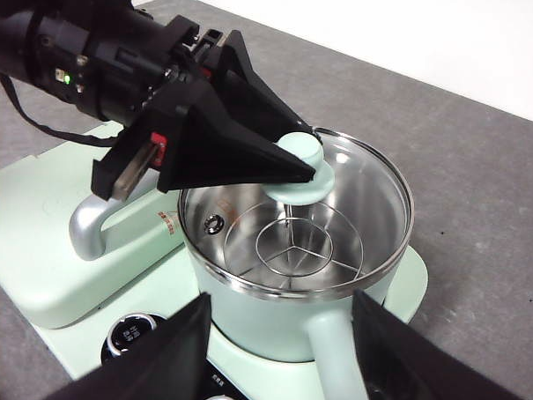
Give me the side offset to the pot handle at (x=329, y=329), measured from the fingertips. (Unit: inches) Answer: Should be 1.1in to the right.
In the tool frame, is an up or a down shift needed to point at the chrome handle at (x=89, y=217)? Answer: It's down.
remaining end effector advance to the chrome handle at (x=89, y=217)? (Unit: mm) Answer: Roughly 158mm ahead of the tips.
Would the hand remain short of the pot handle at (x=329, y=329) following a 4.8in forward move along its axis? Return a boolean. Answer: False
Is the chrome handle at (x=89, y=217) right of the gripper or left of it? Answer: Should be left.
